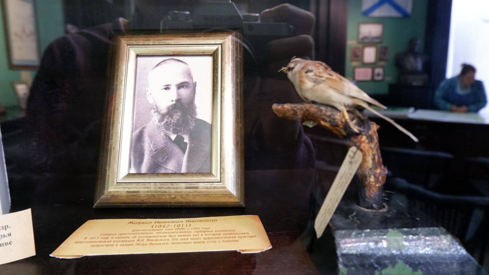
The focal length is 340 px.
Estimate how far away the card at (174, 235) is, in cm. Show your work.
Opposite edges: (52, 252), (272, 245)
True size ≈ 25.0 cm
Size in the image = √((272 - 52)² + (252 - 245)²) = 220 px
Distance = focal length · true size / size in the image = 340 · 25.0 / 220 = 38.6 cm
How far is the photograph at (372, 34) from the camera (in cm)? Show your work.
Opposite edges: (358, 32), (382, 32)
True size ≈ 34.4 cm
Size in the image = 382 - 358 = 24 px
Distance = focal length · true size / size in the image = 340 · 34.4 / 24 = 487.3 cm
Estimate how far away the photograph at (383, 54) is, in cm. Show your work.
Opposite edges: (383, 45), (383, 61)
True size ≈ 21.2 cm
Size in the image = 61 - 45 = 16 px
Distance = focal length · true size / size in the image = 340 · 21.2 / 16 = 450.5 cm
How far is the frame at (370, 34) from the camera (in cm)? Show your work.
Opposite edges: (358, 32), (383, 32)
True size ≈ 34.3 cm
Size in the image = 383 - 358 = 25 px
Distance = focal length · true size / size in the image = 340 · 34.3 / 25 = 466.5 cm
